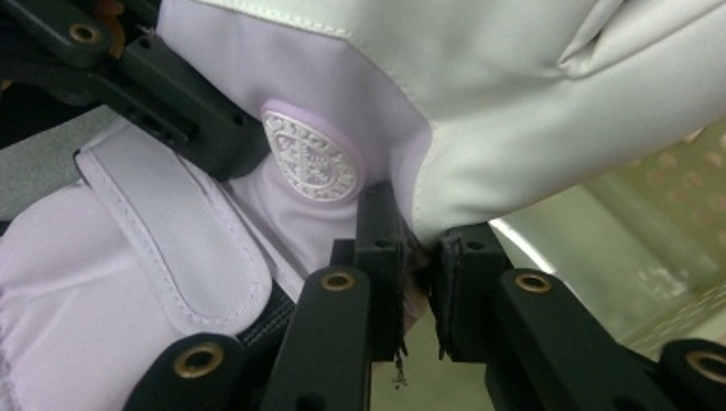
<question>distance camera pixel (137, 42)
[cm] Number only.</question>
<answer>9.3</answer>
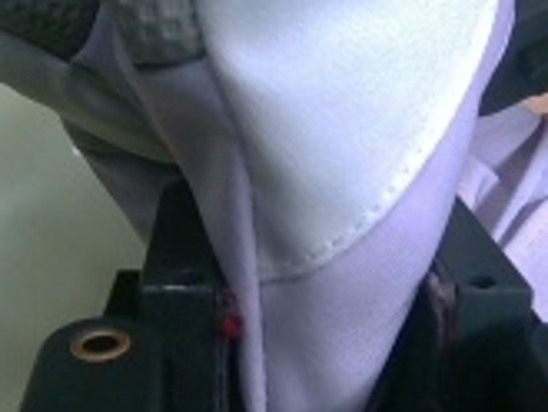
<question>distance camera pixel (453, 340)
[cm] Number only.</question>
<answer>7.6</answer>
